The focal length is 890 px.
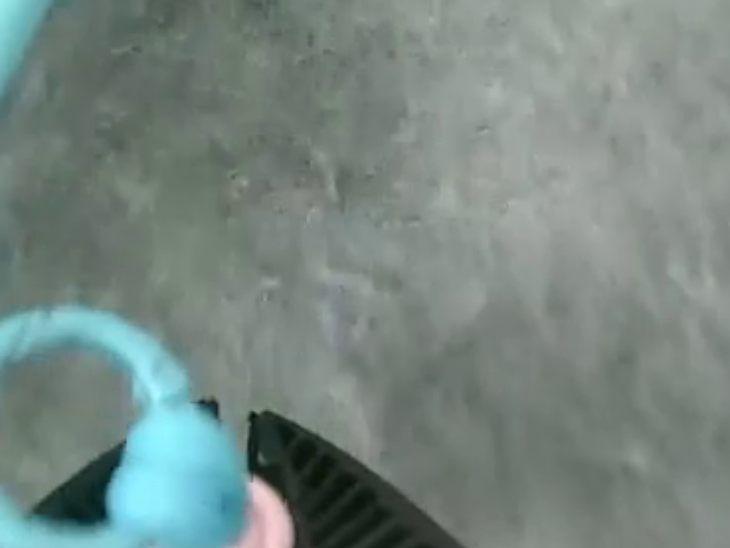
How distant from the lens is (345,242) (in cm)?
18.6

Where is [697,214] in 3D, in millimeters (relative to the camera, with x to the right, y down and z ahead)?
(70, -13, 196)

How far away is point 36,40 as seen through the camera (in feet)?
0.601

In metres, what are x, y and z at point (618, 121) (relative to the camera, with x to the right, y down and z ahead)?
(0.054, -0.032, 0.196)

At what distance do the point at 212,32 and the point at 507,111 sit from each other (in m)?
0.065

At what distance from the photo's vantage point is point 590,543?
18.7 cm

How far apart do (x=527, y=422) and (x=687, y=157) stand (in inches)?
2.61

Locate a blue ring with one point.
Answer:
(32, 442)

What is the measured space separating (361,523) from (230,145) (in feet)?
0.333

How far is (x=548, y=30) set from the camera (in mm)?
196

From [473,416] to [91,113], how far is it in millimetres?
101

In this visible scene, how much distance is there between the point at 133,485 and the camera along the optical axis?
95mm

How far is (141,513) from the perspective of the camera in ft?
0.308

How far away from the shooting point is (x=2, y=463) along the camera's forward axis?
176 millimetres

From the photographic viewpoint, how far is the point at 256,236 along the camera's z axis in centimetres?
18.4
